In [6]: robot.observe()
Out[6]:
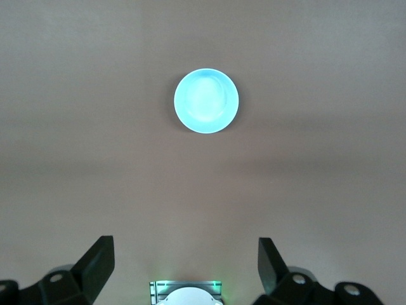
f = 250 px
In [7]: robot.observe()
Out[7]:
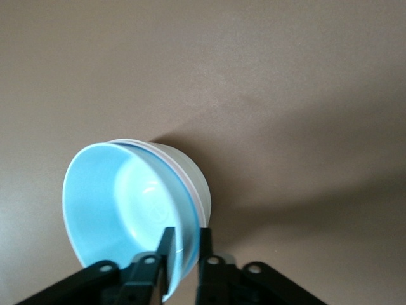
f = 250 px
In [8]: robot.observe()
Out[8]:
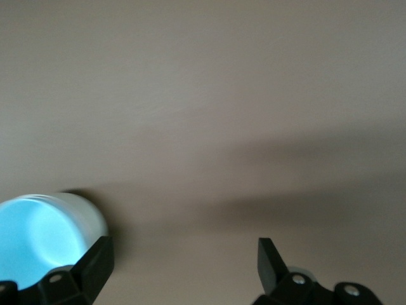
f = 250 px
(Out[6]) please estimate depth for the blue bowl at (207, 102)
Around 49.8 centimeters

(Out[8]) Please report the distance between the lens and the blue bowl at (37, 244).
Around 30.8 centimeters

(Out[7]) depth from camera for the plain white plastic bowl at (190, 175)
Around 17.7 centimeters

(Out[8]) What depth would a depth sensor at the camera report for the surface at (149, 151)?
Around 29.0 centimeters

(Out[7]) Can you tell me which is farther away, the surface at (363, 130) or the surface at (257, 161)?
The surface at (257, 161)

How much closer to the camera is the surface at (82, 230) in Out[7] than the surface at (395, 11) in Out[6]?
24.9 centimeters

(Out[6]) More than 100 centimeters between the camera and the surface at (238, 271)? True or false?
False

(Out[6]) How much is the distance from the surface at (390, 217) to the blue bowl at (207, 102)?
Around 53.8 centimeters

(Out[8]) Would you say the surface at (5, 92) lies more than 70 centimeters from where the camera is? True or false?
False

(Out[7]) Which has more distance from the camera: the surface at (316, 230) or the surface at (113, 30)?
The surface at (113, 30)

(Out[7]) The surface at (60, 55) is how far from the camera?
Around 24.8 centimeters

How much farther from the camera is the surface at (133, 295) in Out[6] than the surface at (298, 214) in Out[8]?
40.0 centimeters

